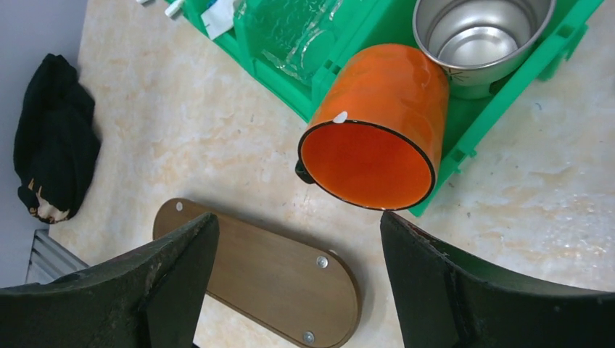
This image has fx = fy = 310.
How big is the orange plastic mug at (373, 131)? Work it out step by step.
Actual span ≈ 11.2 cm
Edges: (359, 205), (390, 44)
Apparent span = √((390 - 359)² + (205 - 44)²) = 164 px
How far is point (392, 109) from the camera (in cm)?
17.1
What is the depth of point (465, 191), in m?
0.266
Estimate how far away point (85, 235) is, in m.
0.584
